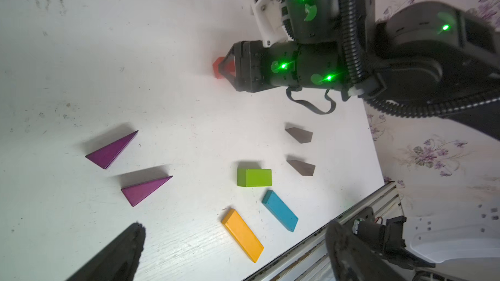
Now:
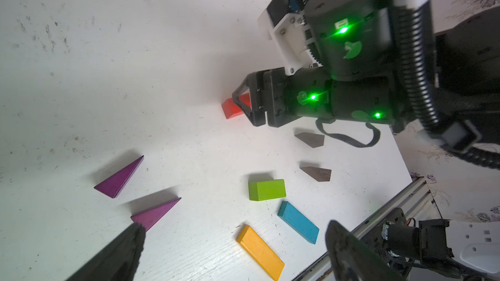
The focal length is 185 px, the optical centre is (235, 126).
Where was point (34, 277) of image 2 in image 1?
[17, 239]
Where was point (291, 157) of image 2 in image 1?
[279, 150]
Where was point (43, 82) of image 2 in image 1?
[34, 41]
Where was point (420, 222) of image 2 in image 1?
[387, 220]
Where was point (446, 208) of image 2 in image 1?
[410, 211]
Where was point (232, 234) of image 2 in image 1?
[217, 215]
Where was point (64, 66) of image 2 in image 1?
[58, 28]
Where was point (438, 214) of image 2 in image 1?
[401, 214]
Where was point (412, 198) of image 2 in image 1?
[382, 200]
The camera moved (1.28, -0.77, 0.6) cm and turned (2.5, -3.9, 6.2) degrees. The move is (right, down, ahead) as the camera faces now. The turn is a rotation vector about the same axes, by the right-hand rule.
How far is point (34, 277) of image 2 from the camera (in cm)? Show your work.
In image 1: (17, 239)
Lens distortion: small, but non-square pixels can throw off triangulation
Depth by eye ≈ 20.0 cm
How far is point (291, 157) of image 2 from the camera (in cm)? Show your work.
In image 1: (279, 150)
Lens distortion: small
Without the rotation = (279, 150) rotated by (-2.5, 3.9, -6.2) degrees = (296, 153)
Parallax in x = 296 - 291 = 5 px, too small to triangulate
Depth by eye ≈ 40.0 cm
